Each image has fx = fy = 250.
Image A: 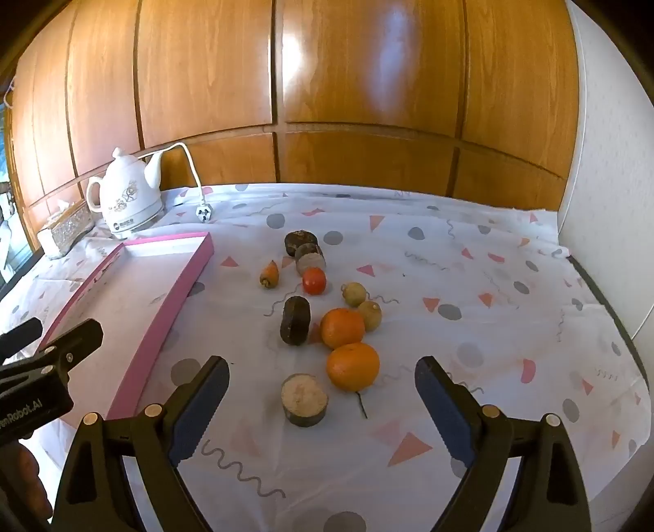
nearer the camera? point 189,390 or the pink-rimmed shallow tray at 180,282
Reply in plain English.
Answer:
Point 189,390 sits closer.
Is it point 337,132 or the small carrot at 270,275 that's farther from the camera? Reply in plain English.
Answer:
Point 337,132 sits farther back.
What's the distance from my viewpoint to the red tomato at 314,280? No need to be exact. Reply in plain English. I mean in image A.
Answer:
That's 27 centimetres.
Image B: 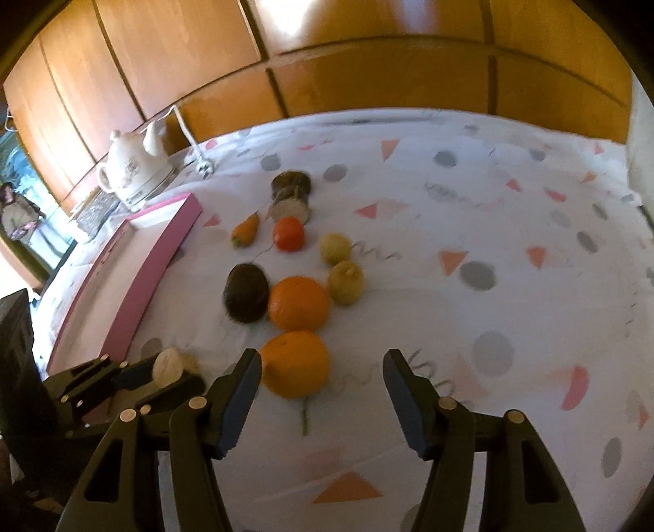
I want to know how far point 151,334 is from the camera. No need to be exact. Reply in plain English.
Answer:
It's roughly 19 centimetres from the lens.
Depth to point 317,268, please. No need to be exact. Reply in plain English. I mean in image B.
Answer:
About 20 centimetres from the camera.
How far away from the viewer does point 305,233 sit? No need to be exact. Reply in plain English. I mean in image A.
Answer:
That's 34 centimetres.
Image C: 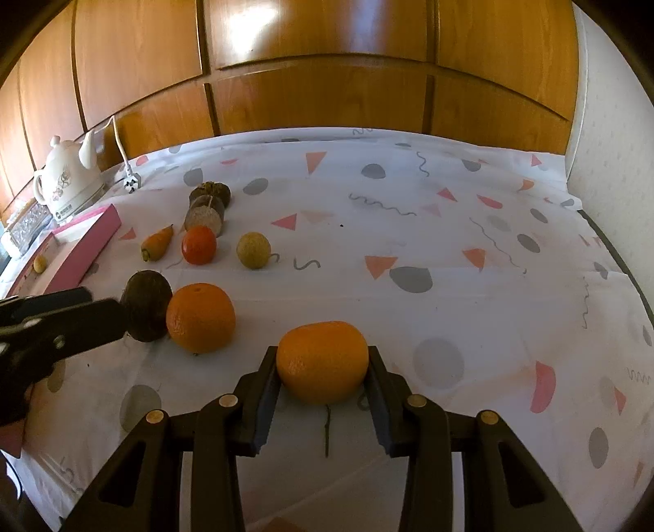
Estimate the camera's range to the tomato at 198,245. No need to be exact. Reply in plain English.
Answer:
The tomato at 198,245 sits about 17 centimetres away.
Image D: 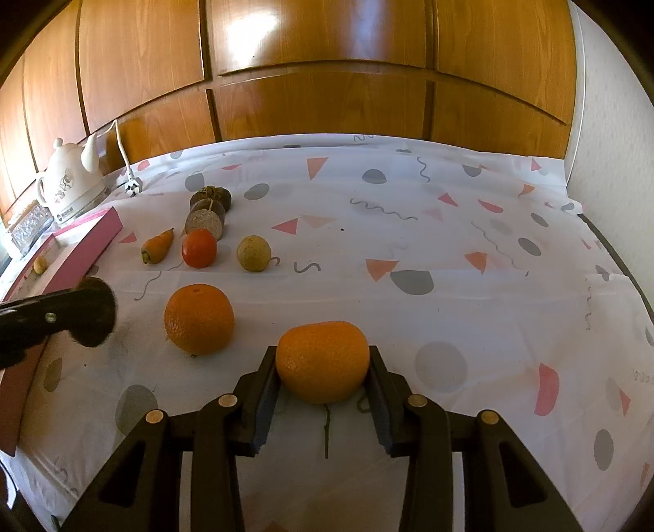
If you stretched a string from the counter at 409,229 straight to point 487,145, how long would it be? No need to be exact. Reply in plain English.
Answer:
The distance is about 36 centimetres.
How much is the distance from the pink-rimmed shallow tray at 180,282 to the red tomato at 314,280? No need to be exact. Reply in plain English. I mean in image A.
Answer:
Roughly 15 centimetres in a straight line.
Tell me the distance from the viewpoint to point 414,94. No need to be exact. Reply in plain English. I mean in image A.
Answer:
That's 37 centimetres.
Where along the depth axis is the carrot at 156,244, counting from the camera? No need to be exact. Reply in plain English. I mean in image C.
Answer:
About 18 centimetres.
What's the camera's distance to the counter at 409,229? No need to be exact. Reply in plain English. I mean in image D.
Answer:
Roughly 21 centimetres from the viewpoint.
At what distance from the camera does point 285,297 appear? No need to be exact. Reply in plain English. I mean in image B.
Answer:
I'd say 15 centimetres.
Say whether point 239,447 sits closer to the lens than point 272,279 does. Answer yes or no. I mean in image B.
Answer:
yes
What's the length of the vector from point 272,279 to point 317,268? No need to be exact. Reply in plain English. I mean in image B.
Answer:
I get 4 centimetres.
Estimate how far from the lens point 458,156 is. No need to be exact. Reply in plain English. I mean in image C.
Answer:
The depth is 33 centimetres.
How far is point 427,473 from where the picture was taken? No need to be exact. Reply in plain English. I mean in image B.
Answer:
10 centimetres from the camera.
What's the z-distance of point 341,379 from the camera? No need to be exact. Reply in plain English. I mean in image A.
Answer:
I'd say 17 centimetres.
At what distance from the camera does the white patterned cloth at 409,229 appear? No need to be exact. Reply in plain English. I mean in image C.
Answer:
I'd estimate 20 centimetres.
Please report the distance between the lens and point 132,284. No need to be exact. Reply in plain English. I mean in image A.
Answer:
28 centimetres or so.
